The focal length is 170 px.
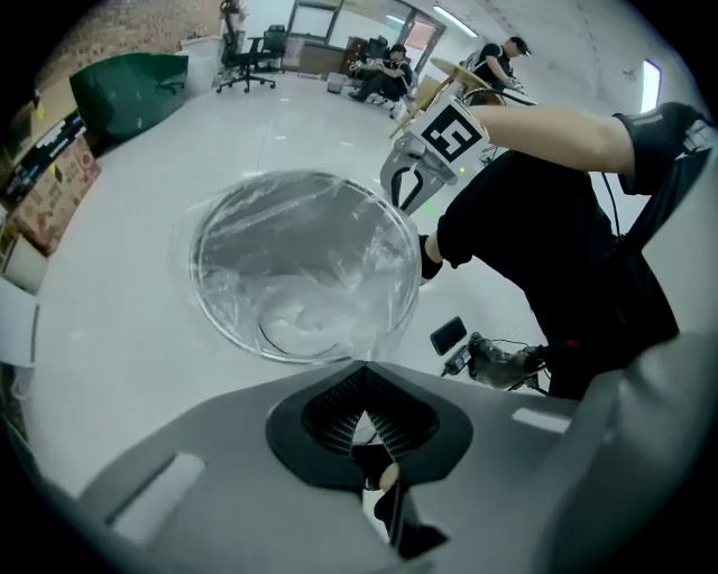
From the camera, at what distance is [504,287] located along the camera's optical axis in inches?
31.18

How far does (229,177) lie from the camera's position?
0.498 meters

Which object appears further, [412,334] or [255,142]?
[255,142]

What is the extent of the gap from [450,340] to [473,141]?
0.561 meters

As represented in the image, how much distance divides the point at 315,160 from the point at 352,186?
674 millimetres

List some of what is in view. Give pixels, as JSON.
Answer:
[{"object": "film", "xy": [379, 333]}]

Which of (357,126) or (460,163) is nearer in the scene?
(460,163)

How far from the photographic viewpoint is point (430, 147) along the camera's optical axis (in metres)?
0.161

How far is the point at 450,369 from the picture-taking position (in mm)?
470

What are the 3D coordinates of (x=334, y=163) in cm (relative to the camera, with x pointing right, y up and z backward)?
(-13.0, 59.3, -73.6)

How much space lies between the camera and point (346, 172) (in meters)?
0.728

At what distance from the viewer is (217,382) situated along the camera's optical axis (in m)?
0.277

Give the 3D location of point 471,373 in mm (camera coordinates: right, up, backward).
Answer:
(387, -322, -489)

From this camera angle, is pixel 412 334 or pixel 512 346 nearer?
pixel 412 334

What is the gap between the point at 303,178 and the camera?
0.662 ft

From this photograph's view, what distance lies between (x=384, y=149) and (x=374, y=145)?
77 millimetres

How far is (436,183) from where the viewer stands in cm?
21.5

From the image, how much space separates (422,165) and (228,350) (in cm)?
52.2
